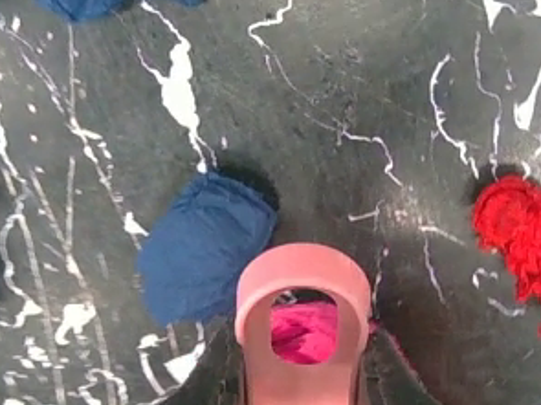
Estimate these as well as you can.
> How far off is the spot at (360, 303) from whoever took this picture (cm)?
13.0
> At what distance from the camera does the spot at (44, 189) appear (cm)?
26.4
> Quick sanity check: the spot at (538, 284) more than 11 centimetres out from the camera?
yes
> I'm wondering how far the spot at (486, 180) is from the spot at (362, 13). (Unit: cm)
6.6
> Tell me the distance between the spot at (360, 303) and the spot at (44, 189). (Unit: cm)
16.7
